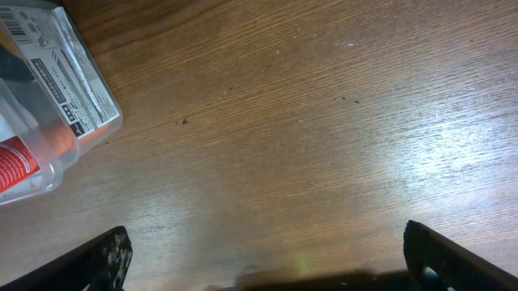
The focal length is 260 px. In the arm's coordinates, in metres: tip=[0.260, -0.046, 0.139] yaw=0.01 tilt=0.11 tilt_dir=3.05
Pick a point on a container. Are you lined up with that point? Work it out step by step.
Container: at (60, 110)
Going straight down, the gripper lands at: (276, 116)
Gap right in the picture ≈ -0.145 m
Gap up in the picture ≈ 0.019 m
Picture right, in the arm's axes = (cos(yaw), sin(yaw)) = (cos(0.01), sin(0.01)) = (1.000, 0.010)
Picture up, in the arm's axes = (-sin(yaw), cos(yaw)) = (-0.010, 1.000)
Move = gap right × picture right + gap up × picture up = -0.145 × (1.000, 0.010) + 0.019 × (-0.010, 1.000) = (-0.145, 0.018) m
Target = tip + move = (0.260, -0.046) + (-0.145, 0.018) = (0.115, -0.028) m
Distance to move = √((-0.145)² + 0.018²) = 0.146 m
Lined up (within 0.02 m)? 0.146 ≥ 0.02, so no
